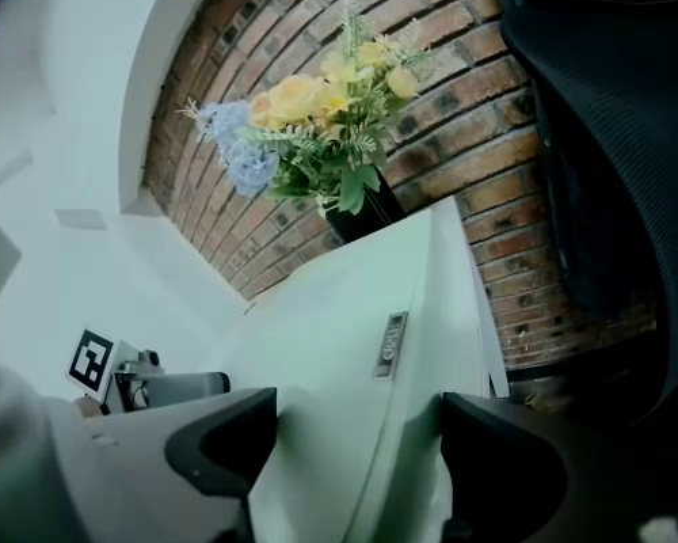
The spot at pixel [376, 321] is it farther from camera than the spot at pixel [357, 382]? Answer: yes
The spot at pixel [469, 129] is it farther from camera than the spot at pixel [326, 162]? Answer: yes
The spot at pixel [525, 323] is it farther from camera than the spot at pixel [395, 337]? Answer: yes
